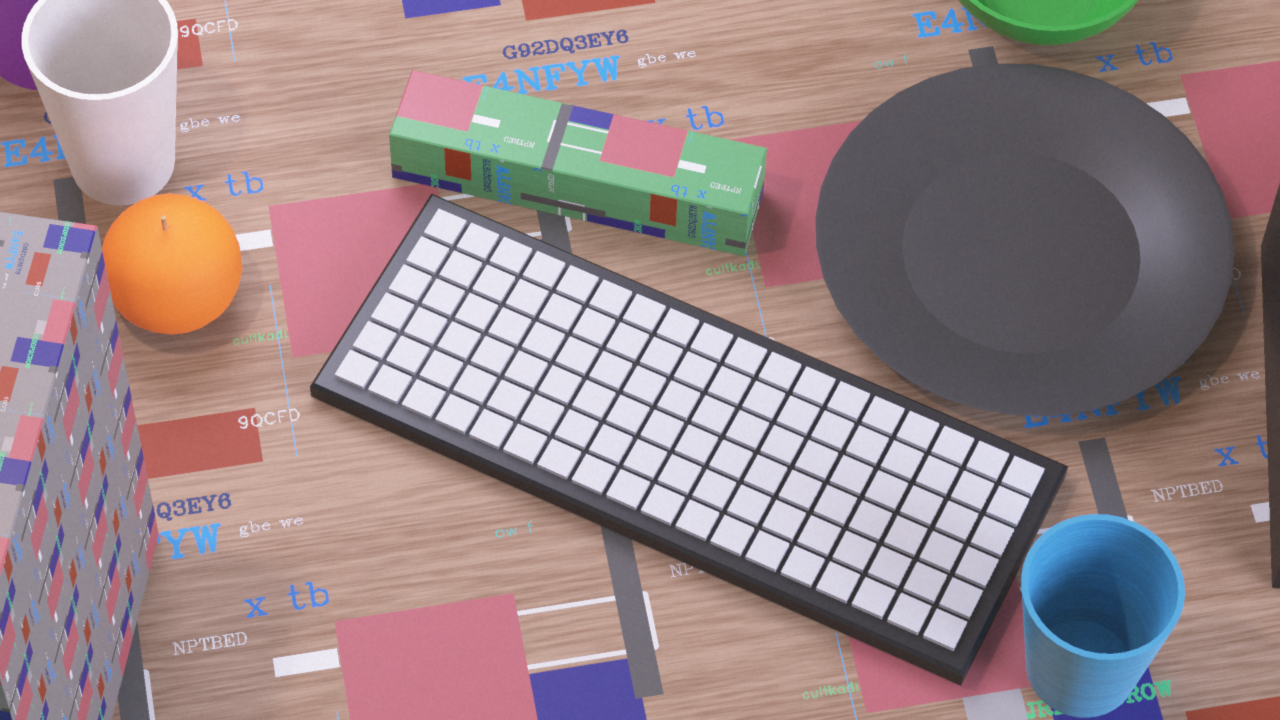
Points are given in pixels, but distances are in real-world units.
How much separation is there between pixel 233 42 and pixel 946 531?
0.47 metres

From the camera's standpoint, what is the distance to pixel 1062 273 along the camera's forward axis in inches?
75.14

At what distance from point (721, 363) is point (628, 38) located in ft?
0.71

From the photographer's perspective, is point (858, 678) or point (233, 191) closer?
point (858, 678)

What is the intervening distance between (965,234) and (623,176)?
0.18 meters

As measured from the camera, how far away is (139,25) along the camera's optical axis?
1.88 m

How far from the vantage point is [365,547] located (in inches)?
71.84

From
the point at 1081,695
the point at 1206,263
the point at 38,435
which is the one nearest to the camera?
the point at 38,435

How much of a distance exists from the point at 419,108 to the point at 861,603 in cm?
35.1

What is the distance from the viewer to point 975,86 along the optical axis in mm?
1952

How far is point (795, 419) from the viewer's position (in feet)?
6.06

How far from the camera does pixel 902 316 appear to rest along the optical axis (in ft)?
6.19

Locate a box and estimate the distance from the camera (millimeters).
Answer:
(577, 162), 1894 millimeters

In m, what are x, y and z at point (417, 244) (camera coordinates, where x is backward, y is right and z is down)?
(-1.896, -0.114, -0.059)

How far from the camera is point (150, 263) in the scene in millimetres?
1835

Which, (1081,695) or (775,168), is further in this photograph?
(775,168)

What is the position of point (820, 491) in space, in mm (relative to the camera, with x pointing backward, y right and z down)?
(-1829, 89, 65)

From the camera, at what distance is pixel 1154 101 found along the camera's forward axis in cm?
197.0
